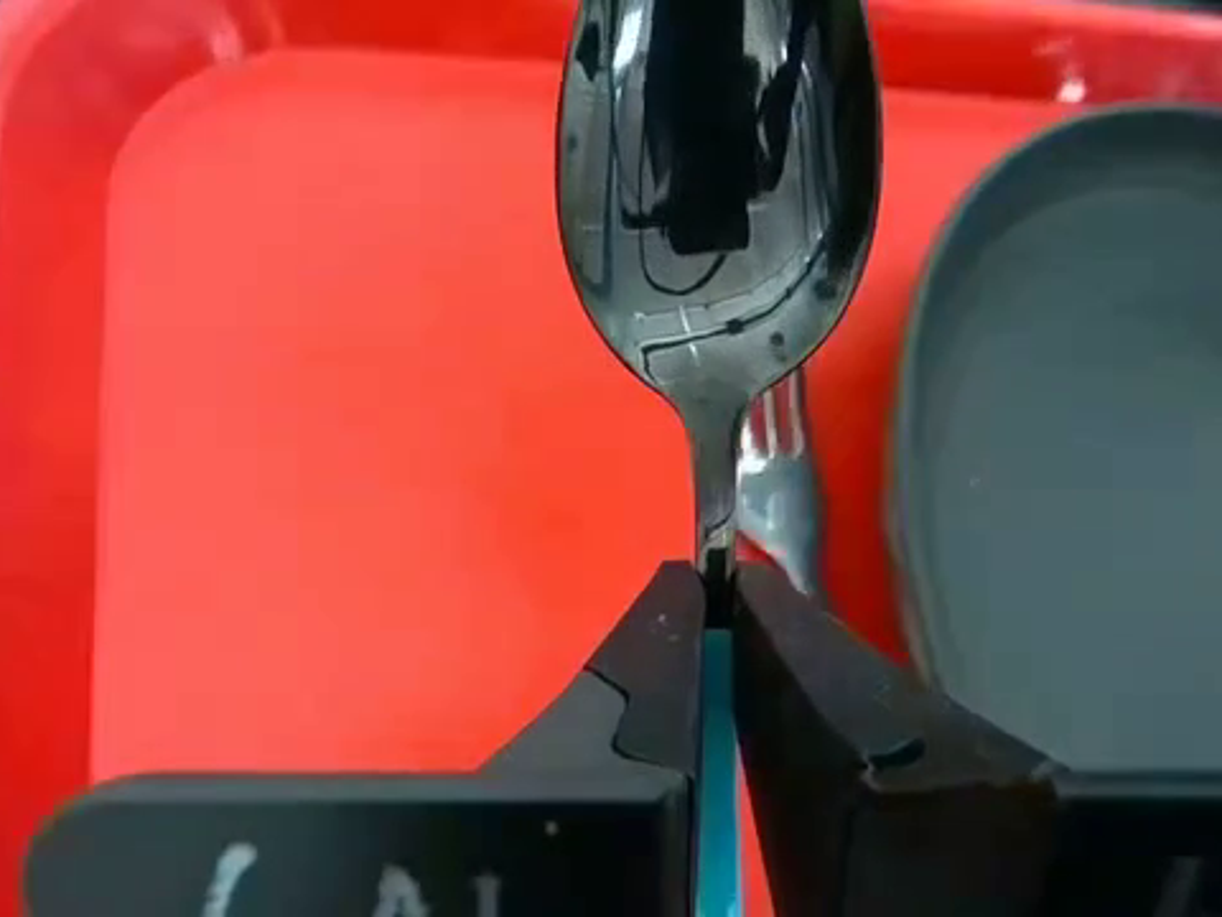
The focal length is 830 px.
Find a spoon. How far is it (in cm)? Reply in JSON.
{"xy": [716, 118], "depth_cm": 10.4}
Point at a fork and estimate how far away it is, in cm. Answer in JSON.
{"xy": [780, 495], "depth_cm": 16.3}
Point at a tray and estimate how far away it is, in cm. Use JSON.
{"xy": [184, 597], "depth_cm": 13.3}
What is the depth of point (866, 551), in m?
0.166
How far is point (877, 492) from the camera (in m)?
0.173
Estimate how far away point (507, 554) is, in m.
0.149
